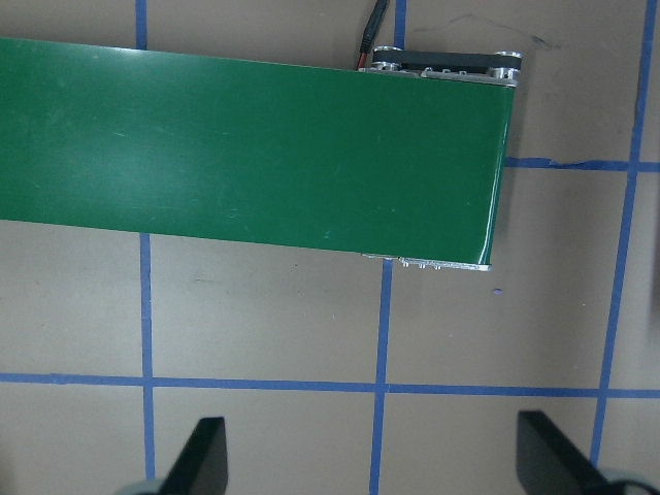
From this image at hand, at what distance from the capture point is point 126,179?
1.319 ft

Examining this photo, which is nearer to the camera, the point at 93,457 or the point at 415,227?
the point at 415,227

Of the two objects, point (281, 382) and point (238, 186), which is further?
point (281, 382)

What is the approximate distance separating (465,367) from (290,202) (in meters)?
0.26

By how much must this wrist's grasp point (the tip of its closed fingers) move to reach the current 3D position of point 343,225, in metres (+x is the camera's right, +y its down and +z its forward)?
(-0.004, -0.076, 0.249)

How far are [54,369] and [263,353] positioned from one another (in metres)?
0.22

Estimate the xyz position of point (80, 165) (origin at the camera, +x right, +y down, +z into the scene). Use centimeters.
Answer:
(-21.5, -6.6, 40.1)

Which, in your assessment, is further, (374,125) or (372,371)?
(372,371)

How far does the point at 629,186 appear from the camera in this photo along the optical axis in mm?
472

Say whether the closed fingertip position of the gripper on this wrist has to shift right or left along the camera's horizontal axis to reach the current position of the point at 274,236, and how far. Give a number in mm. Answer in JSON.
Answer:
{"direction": "left", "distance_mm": 64}

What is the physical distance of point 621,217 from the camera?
47.7cm

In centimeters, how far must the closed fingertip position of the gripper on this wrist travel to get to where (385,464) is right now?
40.3

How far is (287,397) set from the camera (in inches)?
19.84

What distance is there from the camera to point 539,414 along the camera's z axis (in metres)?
0.14

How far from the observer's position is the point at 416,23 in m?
0.45

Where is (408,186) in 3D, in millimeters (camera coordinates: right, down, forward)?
(62, -49, 405)

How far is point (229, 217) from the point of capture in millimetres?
407

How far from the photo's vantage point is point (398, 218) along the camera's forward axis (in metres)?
0.41

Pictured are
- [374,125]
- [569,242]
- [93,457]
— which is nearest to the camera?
[374,125]

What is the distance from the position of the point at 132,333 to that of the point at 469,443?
376mm

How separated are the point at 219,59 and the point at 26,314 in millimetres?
329

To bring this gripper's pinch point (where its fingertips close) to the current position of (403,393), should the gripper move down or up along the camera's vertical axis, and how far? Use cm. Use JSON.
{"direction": "down", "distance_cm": 9.8}

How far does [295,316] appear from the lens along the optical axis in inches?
19.28

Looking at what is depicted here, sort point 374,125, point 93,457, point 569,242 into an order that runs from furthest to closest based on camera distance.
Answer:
point 93,457
point 569,242
point 374,125

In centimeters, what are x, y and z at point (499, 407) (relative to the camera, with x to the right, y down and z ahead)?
(17.4, 17.5, 50.8)

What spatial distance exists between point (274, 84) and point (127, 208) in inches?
6.43

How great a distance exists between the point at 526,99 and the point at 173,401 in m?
0.47
